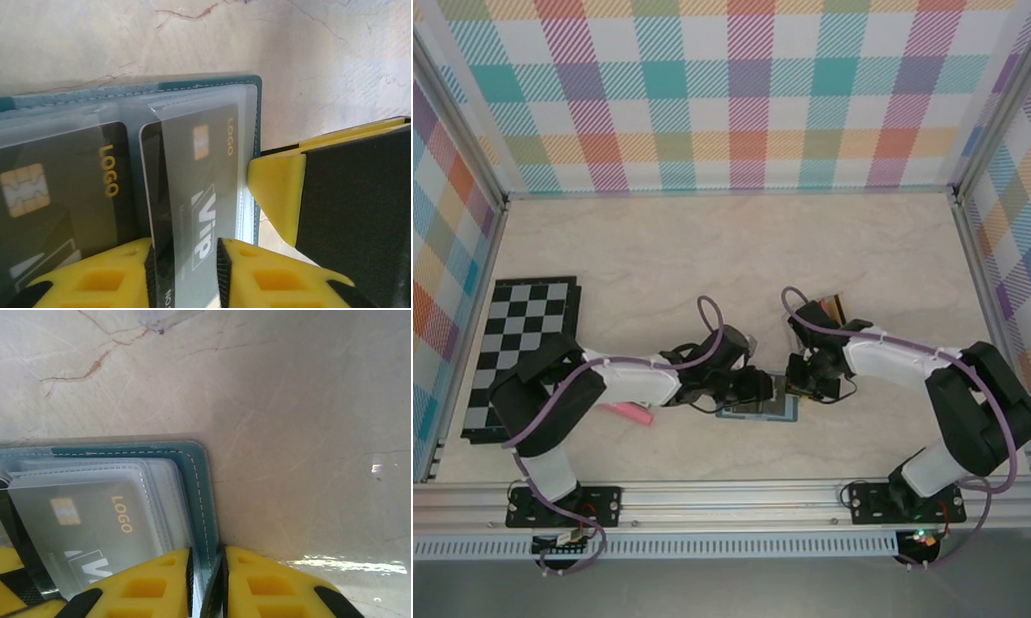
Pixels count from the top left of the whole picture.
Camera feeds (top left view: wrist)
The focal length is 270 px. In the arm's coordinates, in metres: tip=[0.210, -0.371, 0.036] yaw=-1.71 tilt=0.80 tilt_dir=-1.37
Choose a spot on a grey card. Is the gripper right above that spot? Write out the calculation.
Grey card: at (194, 191)
Going straight down, the gripper lands at: (177, 246)
Error right in the image ≈ 0.009 m
Error up in the image ≈ 0.018 m
Image right, in the arm's axes = (cos(yaw), sin(yaw)) = (cos(-1.71), sin(-1.71)) = (-0.139, -0.990)
Image up, in the arm's axes = (-sin(yaw), cos(yaw)) = (0.990, -0.139)
Move = error right × image right + error up × image up = 0.009 × (-0.139, -0.990) + 0.018 × (0.990, -0.139) = (0.017, -0.011) m
New position = tip + move = (0.210, -0.371) + (0.017, -0.011) = (0.227, -0.382) m
Length of the move = √(0.017² + (-0.011)²) = 0.02025 m
Lined up (within 0.02 m)? 0.02025 ≥ 0.02, so no
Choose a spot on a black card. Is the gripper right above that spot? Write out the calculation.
Black card: at (52, 191)
Going straight down, the gripper lands at: (177, 246)
Error right in the image ≈ -0.038 m
Error up in the image ≈ 0.030 m
Image right, in the arm's axes = (cos(yaw), sin(yaw)) = (cos(-1.71), sin(-1.71)) = (-0.139, -0.990)
Image up, in the arm's axes = (-sin(yaw), cos(yaw)) = (0.990, -0.139)
Move = error right × image right + error up × image up = -0.038 × (-0.139, -0.990) + 0.030 × (0.990, -0.139) = (0.035, 0.033) m
New position = tip + move = (0.210, -0.371) + (0.035, 0.033) = (0.245, -0.338) m
Length of the move = √(0.035² + 0.033²) = 0.048 m
Lined up (within 0.02 m)? 0.048 ≥ 0.02, so no
